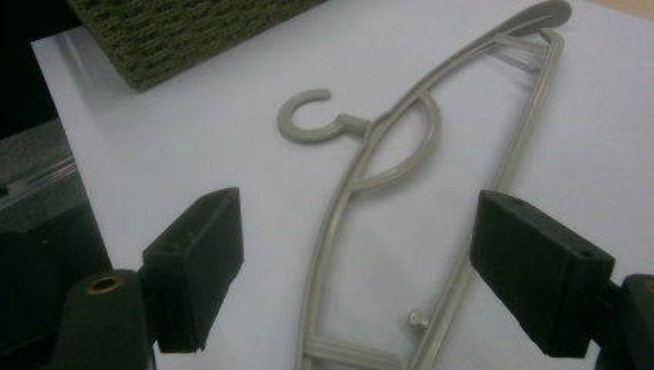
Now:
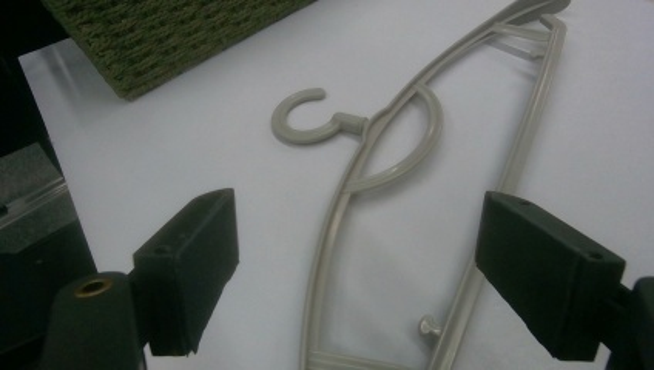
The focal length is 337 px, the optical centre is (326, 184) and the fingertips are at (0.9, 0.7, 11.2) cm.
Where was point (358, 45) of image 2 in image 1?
[364, 48]
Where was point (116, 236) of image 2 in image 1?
[127, 228]
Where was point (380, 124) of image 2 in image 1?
[381, 126]
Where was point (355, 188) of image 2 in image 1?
[355, 187]
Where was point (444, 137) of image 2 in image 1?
[443, 141]
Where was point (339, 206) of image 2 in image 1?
[339, 204]
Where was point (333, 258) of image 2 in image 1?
[332, 252]
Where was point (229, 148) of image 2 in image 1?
[235, 144]
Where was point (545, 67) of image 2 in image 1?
[542, 78]
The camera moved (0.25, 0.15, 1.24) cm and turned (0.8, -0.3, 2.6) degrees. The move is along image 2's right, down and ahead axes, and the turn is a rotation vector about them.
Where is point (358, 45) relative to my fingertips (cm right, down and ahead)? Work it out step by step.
In image 1: (364, 48)
Lens distortion: small
Corrected for the turn = (364, 48) rotated by (-0.8, 0.3, -2.6) degrees = (359, 52)
Disparity in y = 52 − 45 = 7 px, too small to triangulate
Depth by eye ≈ 33.1 cm
Right of the camera ≈ 3.2 cm
Down from the camera ≈ -13.8 cm
From the fingertips = (right, down, depth) − fingertips = (3.2, -13.8, 33.1) − (0.9, 0.7, 11.2) = (2.3, -14.5, 21.9) cm
Between the fingers? no
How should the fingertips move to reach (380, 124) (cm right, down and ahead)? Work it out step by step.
In image 1: (381, 126)
Lens distortion: small
Corrected for the turn = (381, 126) rotated by (-0.8, 0.3, -2.6) degrees = (380, 128)
Disparity in y = 128 − 124 = 4 px, too small to triangulate
Depth by eye ≈ 25.1 cm
Right of the camera = (x − centre x) × depth / focal length = (380 − 326) × 25.1 / 337 = 4.0 cm
Down from the camera = (y − centre y) × depth / focal length = (124 − 184) × 25.1 / 337 = -4.5 cm
From the fingertips = (right, down, depth) − fingertips = (4.0, -4.5, 25.1) − (0.9, 0.7, 11.2) = (3.1, -5.2, 13.9) cm
Between the fingers? no
